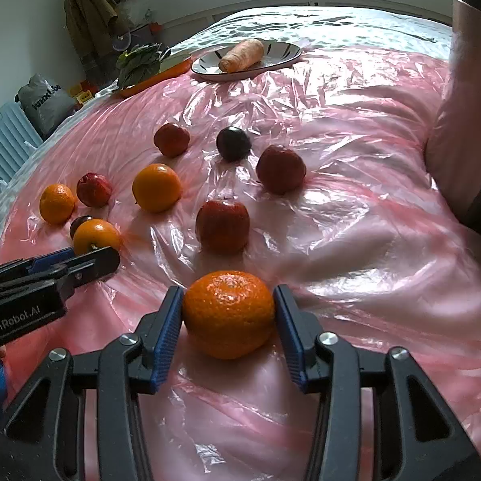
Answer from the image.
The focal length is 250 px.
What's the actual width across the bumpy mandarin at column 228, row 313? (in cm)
It measures about 4.1 cm.
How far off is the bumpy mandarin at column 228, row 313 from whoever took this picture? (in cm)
Depth: 9.7 cm.
